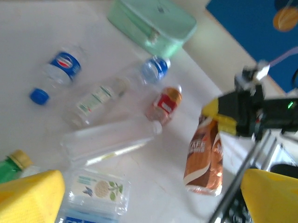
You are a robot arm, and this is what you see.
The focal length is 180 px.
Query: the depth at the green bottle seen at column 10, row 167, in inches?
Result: roughly 10.1 in
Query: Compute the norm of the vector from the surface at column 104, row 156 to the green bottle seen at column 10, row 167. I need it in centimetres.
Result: roughly 13.5 cm
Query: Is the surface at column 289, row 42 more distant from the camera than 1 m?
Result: nope
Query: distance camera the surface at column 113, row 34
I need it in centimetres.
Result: roughly 56.2 cm
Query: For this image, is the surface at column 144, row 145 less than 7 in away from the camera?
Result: nope
